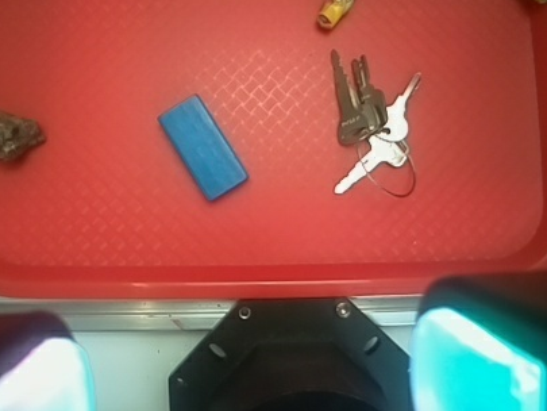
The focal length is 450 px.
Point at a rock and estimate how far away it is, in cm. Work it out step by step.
Location: (11, 135)
Opposite edges: (3, 161), (16, 115)
Apparent size = √((16 − 3)² + (161 − 115)²) = 48 px
Actual size ≈ 2.9 cm
Distance = focal length × actual size / apparent size = 450 × 2.9 / 48 = 27.2 cm
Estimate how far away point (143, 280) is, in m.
0.27
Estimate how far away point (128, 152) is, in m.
0.28
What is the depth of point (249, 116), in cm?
28.7
